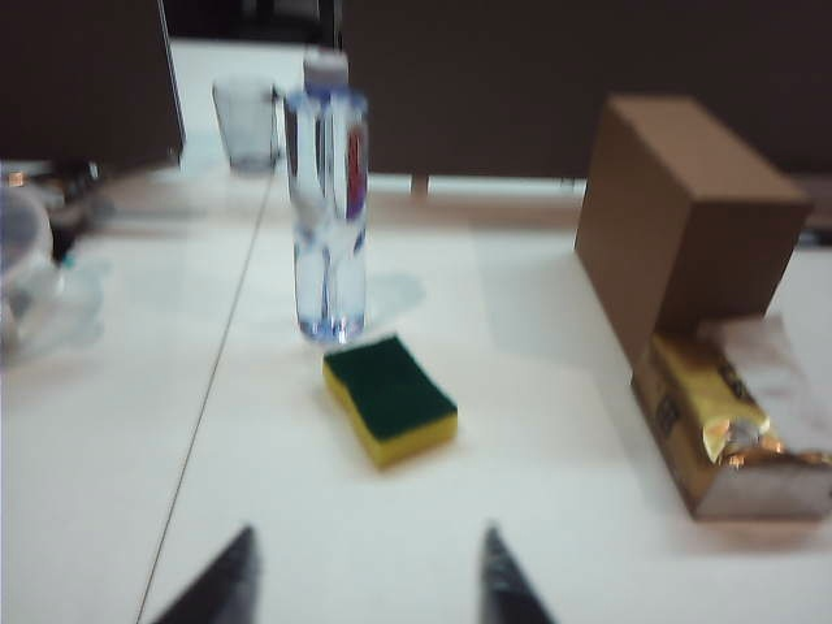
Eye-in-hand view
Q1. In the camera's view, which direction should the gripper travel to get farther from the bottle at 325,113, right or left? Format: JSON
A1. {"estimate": "right"}

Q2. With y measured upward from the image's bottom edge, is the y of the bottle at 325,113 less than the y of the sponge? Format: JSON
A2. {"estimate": "no"}

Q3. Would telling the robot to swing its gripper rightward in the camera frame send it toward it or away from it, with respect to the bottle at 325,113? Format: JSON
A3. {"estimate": "away from it"}

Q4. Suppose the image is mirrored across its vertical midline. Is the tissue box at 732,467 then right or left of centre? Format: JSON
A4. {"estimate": "left"}

